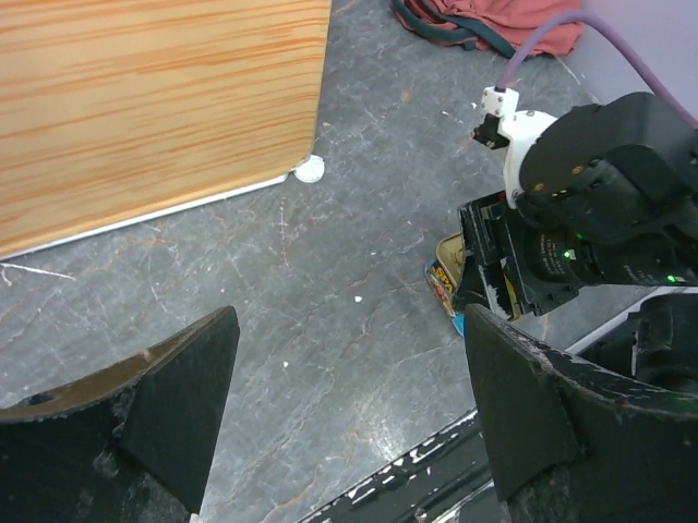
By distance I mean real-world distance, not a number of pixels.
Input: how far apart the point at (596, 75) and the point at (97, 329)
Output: Looks like 75.8 centimetres.
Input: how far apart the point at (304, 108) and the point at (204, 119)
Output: Looks like 9.2 centimetres.
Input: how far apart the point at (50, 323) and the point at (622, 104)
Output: Looks like 46.7 centimetres.
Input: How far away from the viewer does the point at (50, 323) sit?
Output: The point at (50, 323) sits about 38.7 centimetres away.
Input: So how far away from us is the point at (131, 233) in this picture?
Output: I'd estimate 43.1 centimetres.
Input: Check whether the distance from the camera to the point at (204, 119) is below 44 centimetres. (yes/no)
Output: Yes.
